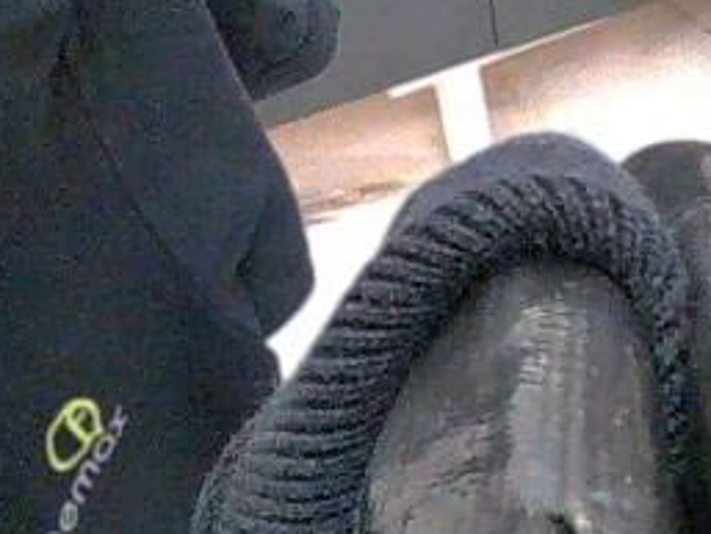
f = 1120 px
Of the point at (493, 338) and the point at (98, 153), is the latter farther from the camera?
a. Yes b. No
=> a. Yes
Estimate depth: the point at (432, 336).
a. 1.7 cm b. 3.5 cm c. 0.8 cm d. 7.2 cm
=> d. 7.2 cm
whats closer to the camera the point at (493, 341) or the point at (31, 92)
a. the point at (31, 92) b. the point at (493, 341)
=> b. the point at (493, 341)
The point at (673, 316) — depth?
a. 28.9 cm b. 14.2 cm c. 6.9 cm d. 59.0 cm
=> c. 6.9 cm
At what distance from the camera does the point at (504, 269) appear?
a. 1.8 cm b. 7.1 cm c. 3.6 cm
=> b. 7.1 cm
